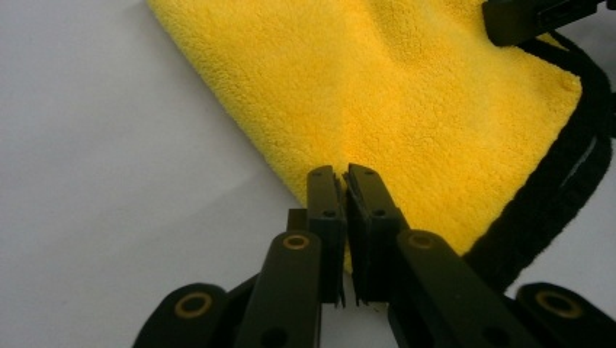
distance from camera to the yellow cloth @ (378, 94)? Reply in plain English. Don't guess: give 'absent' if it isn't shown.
The depth is 12.1 cm.
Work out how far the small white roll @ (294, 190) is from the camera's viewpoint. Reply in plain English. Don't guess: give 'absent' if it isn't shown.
absent
